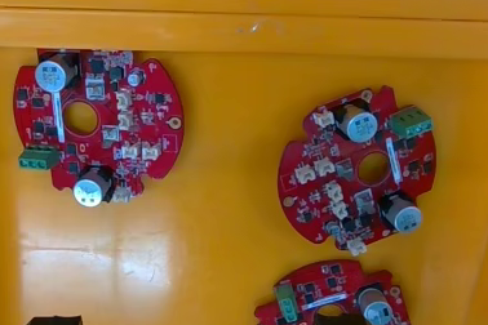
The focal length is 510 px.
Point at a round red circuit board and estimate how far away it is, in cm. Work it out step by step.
Location: (143, 125)
Edges: (17, 125), (182, 125)
Apparent size = 182 − 17 = 165 px
Real size ≈ 8.9 cm
Depth = focal length × real size ÷ apparent size = 510 × 8.9 ÷ 165 = 27.5 cm
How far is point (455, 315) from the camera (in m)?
0.316
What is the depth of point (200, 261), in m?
0.301
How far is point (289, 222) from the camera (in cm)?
27.5
